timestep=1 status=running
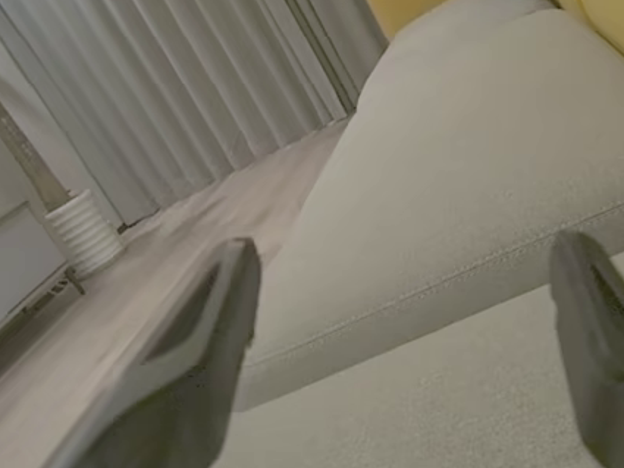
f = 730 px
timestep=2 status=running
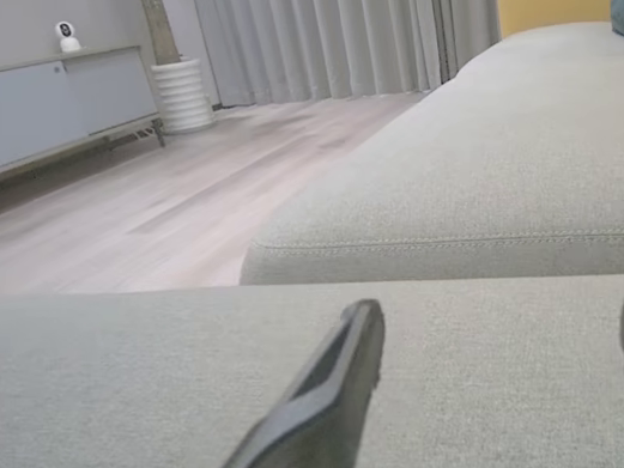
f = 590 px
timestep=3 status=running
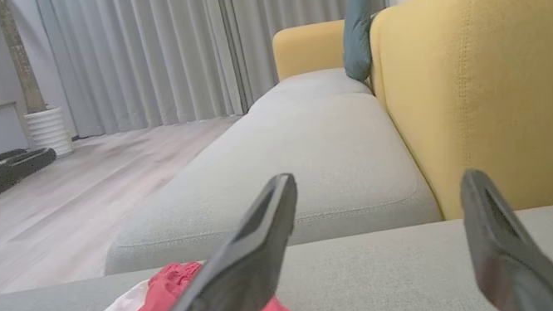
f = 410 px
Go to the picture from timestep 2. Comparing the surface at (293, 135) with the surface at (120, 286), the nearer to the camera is the surface at (120, 286).
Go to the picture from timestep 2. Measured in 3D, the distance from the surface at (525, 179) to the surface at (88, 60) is 267 centimetres.
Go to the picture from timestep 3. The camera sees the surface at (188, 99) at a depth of 396 centimetres.
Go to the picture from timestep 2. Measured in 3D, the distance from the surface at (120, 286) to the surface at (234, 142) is 160 centimetres.
